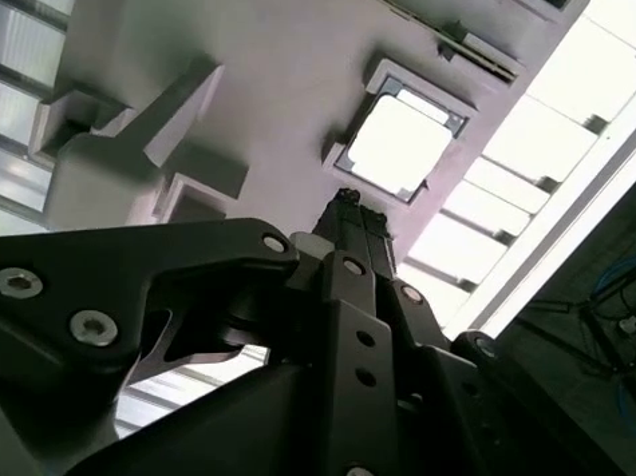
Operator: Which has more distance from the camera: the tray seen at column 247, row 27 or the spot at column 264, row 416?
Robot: the tray seen at column 247, row 27
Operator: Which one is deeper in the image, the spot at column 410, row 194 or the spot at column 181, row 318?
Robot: the spot at column 410, row 194
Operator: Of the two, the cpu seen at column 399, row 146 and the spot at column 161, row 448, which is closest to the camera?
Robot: the spot at column 161, row 448
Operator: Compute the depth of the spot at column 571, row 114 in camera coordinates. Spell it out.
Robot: twenty-nine centimetres
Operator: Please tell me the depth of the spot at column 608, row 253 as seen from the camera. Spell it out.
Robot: one hundred twenty-four centimetres
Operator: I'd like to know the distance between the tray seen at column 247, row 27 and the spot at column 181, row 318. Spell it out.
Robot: twenty centimetres
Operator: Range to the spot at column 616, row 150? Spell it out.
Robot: thirty centimetres
